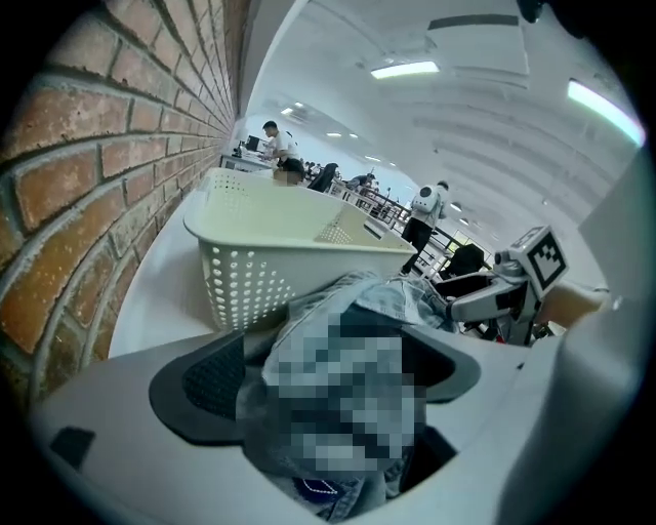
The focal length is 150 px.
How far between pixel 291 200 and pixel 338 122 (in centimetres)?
352.5

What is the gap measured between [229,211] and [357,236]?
12.39 inches

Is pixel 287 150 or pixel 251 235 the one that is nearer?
pixel 251 235

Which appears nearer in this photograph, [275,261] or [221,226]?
[275,261]

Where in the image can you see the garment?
[390,296]

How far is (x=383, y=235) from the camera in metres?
0.351

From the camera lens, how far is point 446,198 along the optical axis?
190.9 centimetres

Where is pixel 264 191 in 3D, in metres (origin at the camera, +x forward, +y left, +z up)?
(0.304, 0.131, 0.144)

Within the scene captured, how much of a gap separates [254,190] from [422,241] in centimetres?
258.1

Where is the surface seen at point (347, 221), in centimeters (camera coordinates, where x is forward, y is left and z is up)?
(42.9, -6.3, 10.3)

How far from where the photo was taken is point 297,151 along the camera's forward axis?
2168 millimetres

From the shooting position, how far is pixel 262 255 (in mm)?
112

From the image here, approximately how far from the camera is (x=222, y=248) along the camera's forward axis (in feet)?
0.299

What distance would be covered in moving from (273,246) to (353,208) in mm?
352

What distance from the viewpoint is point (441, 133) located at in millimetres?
2708

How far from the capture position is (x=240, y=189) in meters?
0.273

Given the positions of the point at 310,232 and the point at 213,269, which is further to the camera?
the point at 310,232

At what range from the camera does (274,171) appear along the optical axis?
111.7cm
